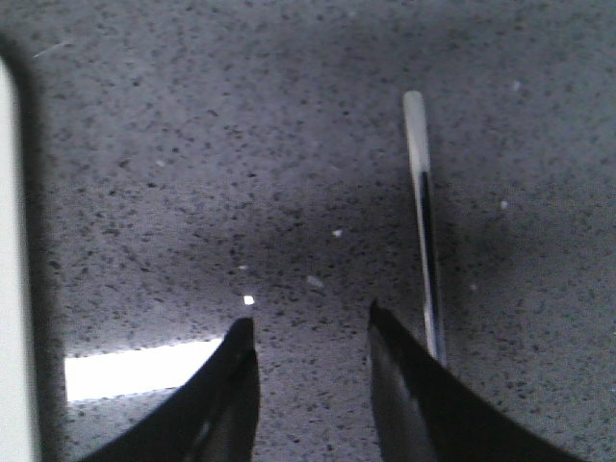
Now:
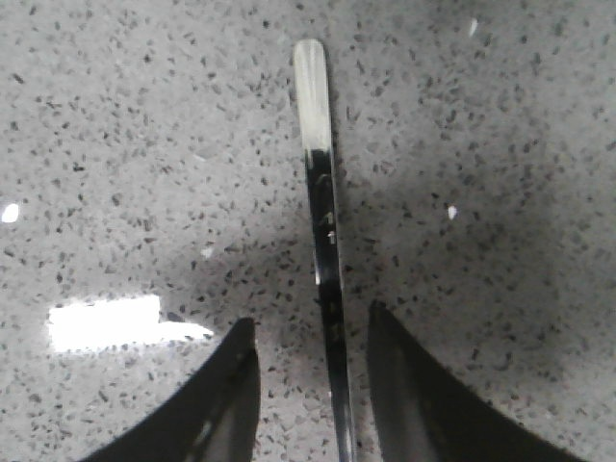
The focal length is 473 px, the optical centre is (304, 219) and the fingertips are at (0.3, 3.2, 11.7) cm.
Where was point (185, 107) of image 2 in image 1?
[327, 133]
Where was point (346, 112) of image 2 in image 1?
[434, 138]
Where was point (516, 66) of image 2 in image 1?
[543, 111]
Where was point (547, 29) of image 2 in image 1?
[561, 88]
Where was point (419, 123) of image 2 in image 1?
[482, 146]
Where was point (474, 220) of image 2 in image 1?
[519, 210]
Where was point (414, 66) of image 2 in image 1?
[479, 109]
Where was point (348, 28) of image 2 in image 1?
[437, 84]
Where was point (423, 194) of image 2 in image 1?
[485, 192]
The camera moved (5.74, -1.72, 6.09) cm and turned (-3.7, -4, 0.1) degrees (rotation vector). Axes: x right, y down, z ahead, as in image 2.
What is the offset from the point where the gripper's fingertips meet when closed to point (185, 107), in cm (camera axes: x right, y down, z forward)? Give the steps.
In image 1: (327, 133)
Lens distortion: small
Corrected for the turn = (327, 133) rotated by (3.7, 4, -0.1) degrees = (361, 100)
Shift in x = 361 − 185 = 176 px
Pixels from centre = 361 − 304 = 57 px
Depth = (focal length × move right − pixels from centre × move ahead) ÷ shift = (473 × 5.74 − 57 × 6.09) ÷ 176 = (2715.02 − 347.13) ÷ 176 = 2367.89 ÷ 176 = 13.5 cm
Right of the camera = (x − centre x) × depth ÷ focal length = (185 − 304) × 13.5 ÷ 473 = -3.4 cm
Down from the camera = (y − centre y) × depth ÷ focal length = (107 − 219) × 13.5 ÷ 473 = -3.2 cm
From the fingertips = (right, down, depth) − fingertips = (-3.4, -3.2, 13.5) − (0.3, 3.2, 11.7) = (-3.7, -6.4, 1.8) cm
Between the fingers? no
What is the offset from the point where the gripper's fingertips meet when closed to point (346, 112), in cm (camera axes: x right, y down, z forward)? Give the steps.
In image 1: (434, 138)
Lens distortion: small
Corrected for the turn = (434, 138) rotated by (3.7, 4, -0.1) degrees = (472, 104)
Shift in x = 472 − 346 = 126 px
Pixels from centre = 472 − 304 = 168 px
Depth = (focal length × move right − pixels from centre × move ahead) ÷ shift = (473 × 5.74 − 168 × 6.09) ÷ 126 = (2715.02 − 1023.12) ÷ 126 = 1691.9 ÷ 126 = 13.4 cm
Right of the camera = (x − centre x) × depth ÷ focal length = (346 − 304) × 13.4 ÷ 473 = 1.2 cm
Down from the camera = (y − centre y) × depth ÷ focal length = (112 − 219) × 13.4 ÷ 473 = -3.0 cm
From the fingertips = (right, down, depth) − fingertips = (1.2, -3.0, 13.4) − (0.3, 3.2, 11.7) = (0.9, -6.2, 1.7) cm
Between the fingers? no
